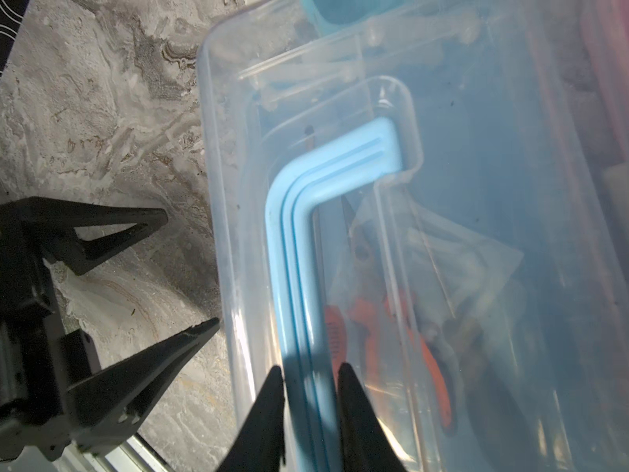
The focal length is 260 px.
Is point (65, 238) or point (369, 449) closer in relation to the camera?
point (369, 449)

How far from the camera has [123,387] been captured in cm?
14.4

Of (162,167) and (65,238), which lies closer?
(65,238)

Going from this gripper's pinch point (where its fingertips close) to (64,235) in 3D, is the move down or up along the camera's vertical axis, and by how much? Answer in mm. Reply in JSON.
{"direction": "up", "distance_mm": 50}

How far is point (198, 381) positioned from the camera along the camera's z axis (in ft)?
0.807

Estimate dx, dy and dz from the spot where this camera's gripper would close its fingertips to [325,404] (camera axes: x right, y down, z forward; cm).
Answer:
(0.3, 0.2, -0.9)

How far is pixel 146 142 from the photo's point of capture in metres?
0.281

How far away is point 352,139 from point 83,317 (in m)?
0.347

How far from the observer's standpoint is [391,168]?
0.314 feet

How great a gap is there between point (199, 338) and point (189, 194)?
0.453 ft

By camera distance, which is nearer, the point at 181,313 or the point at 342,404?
the point at 342,404

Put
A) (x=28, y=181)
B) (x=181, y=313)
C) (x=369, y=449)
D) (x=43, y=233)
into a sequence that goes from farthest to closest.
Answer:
(x=28, y=181)
(x=181, y=313)
(x=43, y=233)
(x=369, y=449)

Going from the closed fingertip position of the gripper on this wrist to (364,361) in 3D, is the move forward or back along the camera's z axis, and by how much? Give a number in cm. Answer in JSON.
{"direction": "forward", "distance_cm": 11.1}

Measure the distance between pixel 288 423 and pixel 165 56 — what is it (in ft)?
1.127

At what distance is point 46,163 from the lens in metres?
0.320

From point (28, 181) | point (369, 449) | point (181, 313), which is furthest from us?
point (28, 181)

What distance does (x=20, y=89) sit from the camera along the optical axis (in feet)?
1.119

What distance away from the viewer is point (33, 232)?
173mm

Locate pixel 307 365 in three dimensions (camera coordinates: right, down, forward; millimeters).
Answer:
(-2, 41, 91)

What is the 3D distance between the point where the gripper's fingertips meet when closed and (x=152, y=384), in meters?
0.132

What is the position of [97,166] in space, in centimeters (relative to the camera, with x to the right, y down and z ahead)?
(-24.5, -7.4, 29.7)

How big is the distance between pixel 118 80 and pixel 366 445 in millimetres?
393

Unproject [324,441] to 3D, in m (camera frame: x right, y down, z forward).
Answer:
(0.003, 0.060, 0.084)

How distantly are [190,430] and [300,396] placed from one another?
0.224 meters

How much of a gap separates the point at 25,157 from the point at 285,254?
0.435m

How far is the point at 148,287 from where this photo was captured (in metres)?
0.269

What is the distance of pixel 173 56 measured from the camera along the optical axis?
0.919ft
